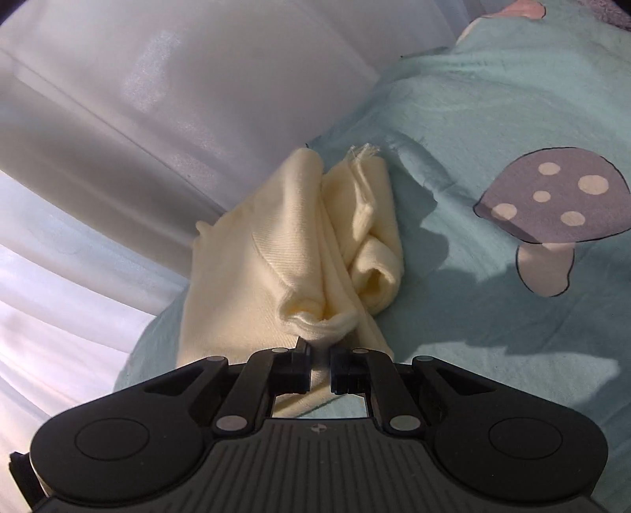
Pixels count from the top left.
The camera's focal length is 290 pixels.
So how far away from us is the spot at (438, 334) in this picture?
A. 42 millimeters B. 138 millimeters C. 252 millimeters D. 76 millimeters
B
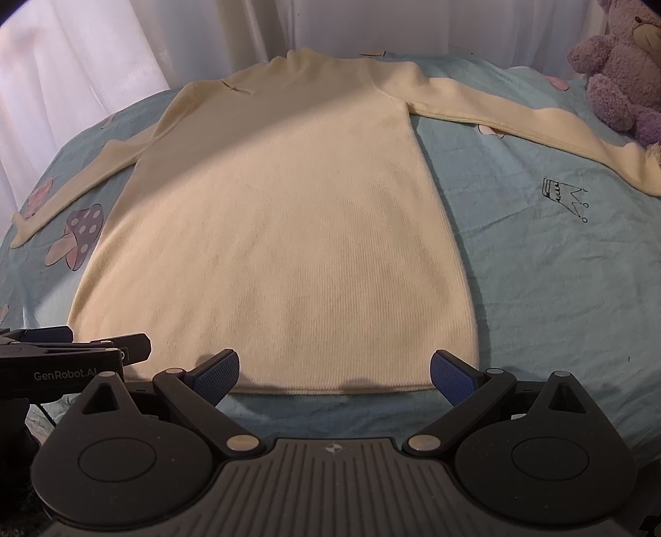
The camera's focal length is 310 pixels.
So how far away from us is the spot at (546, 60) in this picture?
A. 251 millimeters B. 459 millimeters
B
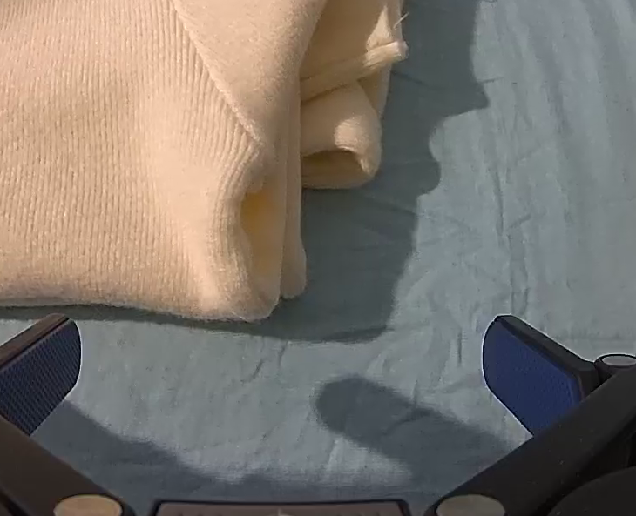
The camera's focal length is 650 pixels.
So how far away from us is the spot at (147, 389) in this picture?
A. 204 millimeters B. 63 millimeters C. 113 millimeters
A
